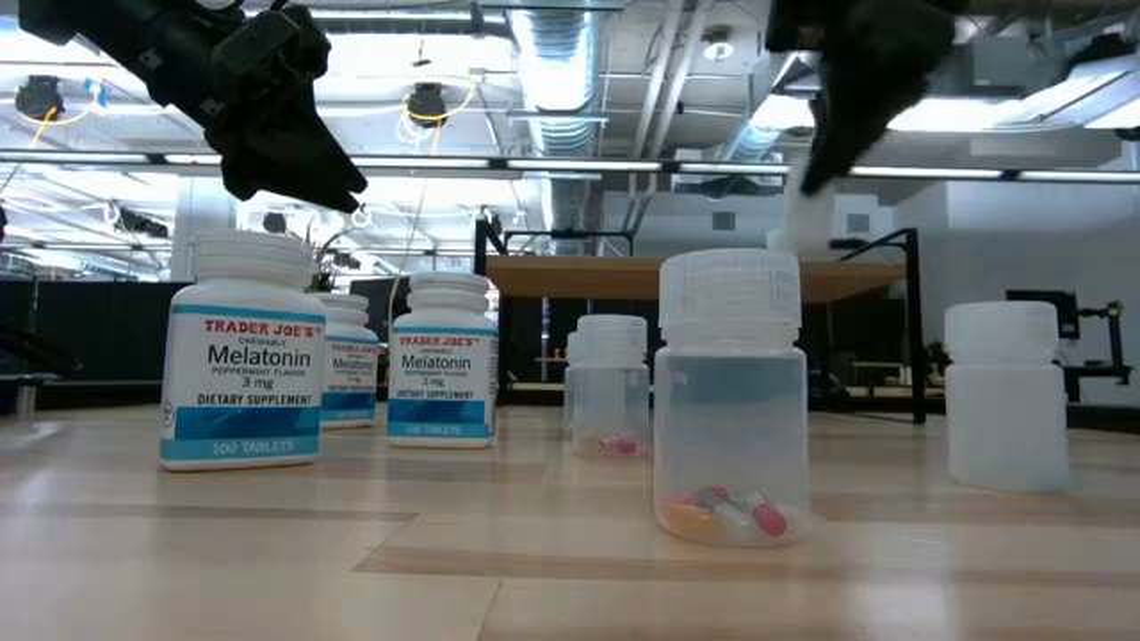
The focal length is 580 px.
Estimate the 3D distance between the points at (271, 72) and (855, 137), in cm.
37.1
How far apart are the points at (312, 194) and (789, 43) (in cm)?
36.8
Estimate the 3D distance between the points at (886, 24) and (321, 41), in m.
0.364
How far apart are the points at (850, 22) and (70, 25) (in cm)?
48.3
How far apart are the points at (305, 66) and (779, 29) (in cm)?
34.7
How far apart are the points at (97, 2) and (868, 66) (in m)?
0.470
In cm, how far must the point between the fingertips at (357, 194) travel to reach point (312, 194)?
3.5
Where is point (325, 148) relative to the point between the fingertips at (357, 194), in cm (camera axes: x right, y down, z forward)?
-0.9, -2.4, -3.6
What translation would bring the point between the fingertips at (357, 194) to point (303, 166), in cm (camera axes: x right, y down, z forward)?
-2.2, -1.1, -3.9
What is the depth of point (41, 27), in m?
0.361
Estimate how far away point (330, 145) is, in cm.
39.9
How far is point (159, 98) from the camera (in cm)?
39.6
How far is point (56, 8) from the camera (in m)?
0.360
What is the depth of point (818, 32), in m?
0.395
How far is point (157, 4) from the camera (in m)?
0.366
